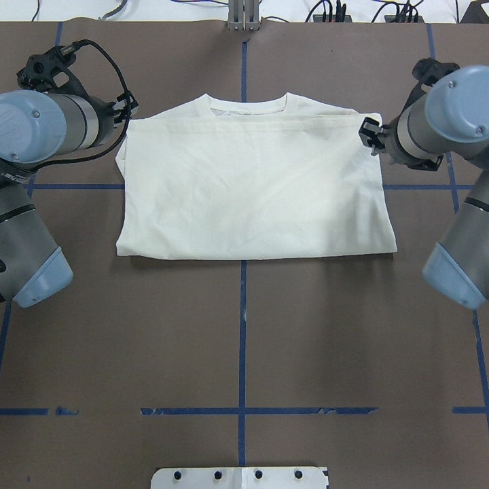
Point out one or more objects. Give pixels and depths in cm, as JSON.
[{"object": "aluminium frame post", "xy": [243, 15], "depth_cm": 99.3}]
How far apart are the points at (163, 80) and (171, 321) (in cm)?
50.4
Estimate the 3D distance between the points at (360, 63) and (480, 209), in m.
0.59
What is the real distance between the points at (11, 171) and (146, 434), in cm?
44.2
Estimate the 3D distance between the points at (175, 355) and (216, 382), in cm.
8.2
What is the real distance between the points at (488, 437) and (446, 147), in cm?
48.3
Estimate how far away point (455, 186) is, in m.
0.90
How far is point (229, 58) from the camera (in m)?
1.01
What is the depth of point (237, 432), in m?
0.74
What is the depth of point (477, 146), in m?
0.52
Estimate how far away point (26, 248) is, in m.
0.56
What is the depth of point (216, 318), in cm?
81.3
